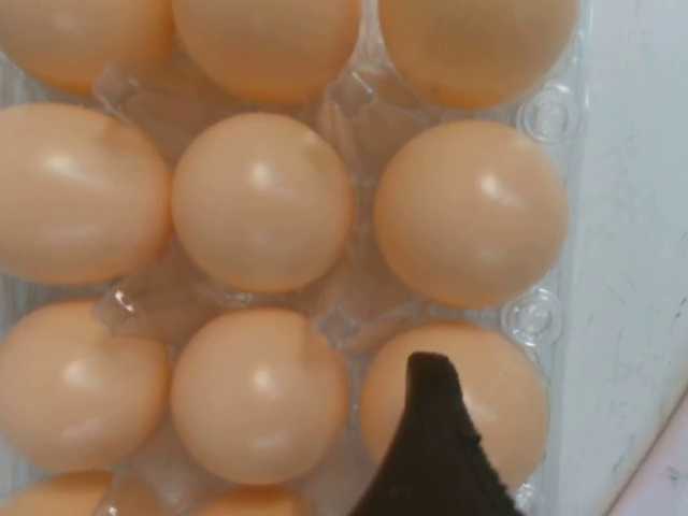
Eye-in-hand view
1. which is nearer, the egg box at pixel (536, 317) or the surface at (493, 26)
the surface at (493, 26)
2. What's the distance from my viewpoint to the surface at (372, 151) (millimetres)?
183 millimetres
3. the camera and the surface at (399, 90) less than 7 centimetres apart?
no
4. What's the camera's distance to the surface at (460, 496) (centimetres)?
6.7 centimetres
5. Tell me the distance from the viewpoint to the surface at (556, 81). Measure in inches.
7.5 inches
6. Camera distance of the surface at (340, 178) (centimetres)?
16.8 centimetres
